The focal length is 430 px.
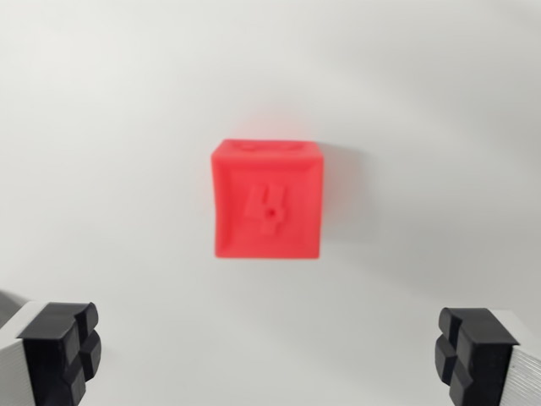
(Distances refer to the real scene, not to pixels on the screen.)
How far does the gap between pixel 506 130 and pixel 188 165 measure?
18.3 centimetres

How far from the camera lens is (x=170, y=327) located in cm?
28.4

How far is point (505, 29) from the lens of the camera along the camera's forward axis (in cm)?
22.9

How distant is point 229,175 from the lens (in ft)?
0.670

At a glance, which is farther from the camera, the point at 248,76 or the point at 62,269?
the point at 62,269

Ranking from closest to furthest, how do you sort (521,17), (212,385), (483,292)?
(521,17) < (483,292) < (212,385)

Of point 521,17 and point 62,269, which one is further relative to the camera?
point 62,269

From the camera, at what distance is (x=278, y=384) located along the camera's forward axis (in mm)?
296

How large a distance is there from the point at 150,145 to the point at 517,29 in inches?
8.30

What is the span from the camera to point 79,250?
10.59 inches

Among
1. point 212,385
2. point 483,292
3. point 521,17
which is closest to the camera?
point 521,17

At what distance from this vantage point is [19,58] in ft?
0.773

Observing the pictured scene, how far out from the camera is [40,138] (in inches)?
9.78

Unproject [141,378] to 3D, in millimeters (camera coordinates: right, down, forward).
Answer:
(-93, 120, 296)

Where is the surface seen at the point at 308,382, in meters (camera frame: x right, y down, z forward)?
(0.022, 0.122, 0.295)

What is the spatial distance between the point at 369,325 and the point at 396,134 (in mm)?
124

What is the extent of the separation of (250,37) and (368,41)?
63mm

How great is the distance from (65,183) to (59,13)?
0.309ft

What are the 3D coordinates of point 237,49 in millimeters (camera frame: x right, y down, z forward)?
(-21, -84, 233)

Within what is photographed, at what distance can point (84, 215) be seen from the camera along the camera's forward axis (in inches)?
10.32

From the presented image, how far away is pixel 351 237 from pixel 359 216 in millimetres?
14

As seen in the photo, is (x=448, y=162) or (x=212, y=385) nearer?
(x=448, y=162)

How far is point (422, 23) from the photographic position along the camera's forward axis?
0.228 metres
